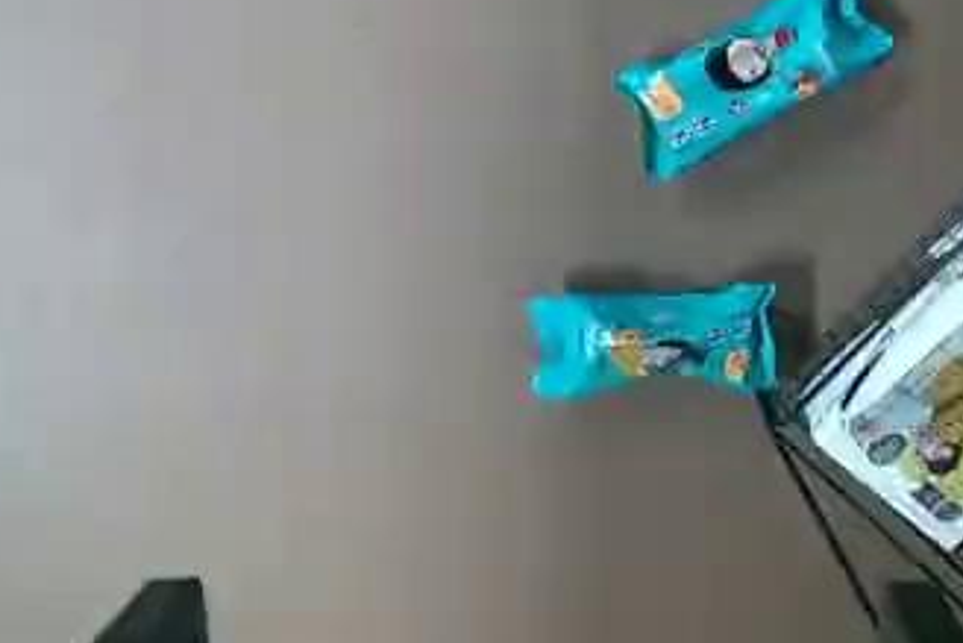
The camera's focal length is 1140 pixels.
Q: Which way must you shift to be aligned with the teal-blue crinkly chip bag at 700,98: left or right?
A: right
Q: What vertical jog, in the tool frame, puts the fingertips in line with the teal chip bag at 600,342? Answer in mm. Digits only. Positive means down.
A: 63
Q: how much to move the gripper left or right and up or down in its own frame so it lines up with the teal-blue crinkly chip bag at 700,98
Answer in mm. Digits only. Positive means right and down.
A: [47, -55]
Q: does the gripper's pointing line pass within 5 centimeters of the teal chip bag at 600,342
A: No
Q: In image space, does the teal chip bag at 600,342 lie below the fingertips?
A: No
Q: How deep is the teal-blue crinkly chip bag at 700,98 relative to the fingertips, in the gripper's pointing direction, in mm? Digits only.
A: 383
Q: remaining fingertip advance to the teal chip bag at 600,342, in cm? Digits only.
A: 38.9
